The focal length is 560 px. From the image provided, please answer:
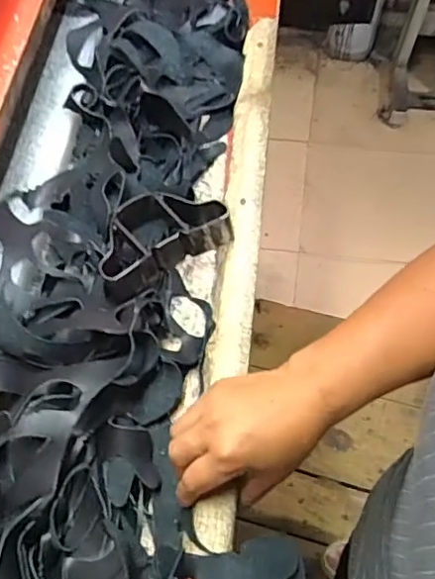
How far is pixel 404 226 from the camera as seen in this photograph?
1.94 meters

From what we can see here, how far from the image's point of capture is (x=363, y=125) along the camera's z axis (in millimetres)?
2169

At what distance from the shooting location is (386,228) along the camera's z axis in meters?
1.93

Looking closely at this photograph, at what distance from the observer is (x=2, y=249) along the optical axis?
56.1cm

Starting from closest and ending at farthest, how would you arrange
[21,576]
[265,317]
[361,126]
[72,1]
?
[21,576]
[72,1]
[265,317]
[361,126]

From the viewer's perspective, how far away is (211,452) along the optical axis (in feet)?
1.27

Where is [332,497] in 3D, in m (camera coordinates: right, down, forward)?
(0.274, 0.498, 1.296)

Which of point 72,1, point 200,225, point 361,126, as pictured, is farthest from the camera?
point 361,126

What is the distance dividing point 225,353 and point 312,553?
3.049 feet

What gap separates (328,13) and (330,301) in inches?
40.26

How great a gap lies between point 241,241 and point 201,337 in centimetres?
9.9

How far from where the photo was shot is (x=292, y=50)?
2.41 m

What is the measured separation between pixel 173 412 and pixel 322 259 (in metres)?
1.44

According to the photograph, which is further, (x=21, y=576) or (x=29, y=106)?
(x=29, y=106)

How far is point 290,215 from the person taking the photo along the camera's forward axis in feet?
6.39

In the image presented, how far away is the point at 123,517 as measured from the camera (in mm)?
427

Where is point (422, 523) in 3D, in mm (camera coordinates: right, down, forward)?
(104, 119, 276)

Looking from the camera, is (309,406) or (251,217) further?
(251,217)

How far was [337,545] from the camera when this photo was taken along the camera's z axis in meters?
1.20

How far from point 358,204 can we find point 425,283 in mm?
1604

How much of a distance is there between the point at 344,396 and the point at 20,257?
1.120 feet

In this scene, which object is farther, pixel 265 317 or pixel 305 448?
pixel 265 317

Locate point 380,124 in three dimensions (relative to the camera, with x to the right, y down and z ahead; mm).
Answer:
(572, -566, 2168)
